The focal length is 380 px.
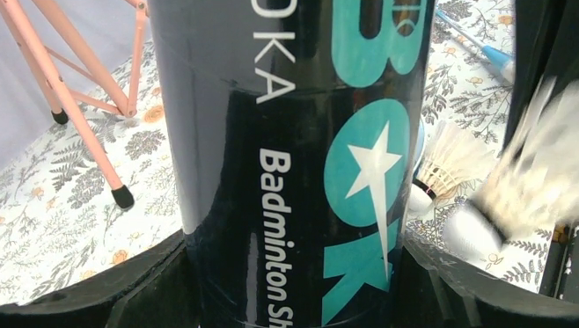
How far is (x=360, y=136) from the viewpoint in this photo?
0.247ft

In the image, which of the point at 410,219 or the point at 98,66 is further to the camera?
the point at 98,66

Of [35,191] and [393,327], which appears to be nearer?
[393,327]

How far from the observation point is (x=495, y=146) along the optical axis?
38.2 cm

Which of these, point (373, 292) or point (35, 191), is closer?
point (373, 292)

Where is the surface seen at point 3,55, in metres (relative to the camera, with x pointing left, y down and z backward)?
(0.421, -0.159, -0.578)

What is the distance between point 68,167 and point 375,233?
57.0cm

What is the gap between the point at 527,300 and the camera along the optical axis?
0.070 metres

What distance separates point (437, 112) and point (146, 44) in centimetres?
55.4

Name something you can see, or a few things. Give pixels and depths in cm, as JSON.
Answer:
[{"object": "tube", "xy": [301, 142], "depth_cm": 7.3}]

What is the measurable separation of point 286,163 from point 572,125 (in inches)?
5.58

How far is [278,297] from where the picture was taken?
89 mm

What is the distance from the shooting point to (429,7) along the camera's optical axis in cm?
7.5

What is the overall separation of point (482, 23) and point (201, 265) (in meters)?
0.548

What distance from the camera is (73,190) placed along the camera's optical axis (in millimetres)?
513

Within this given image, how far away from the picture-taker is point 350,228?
0.272 ft

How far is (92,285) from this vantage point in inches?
3.28

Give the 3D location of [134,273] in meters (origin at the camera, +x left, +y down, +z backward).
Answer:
(0.037, 0.026, -0.091)
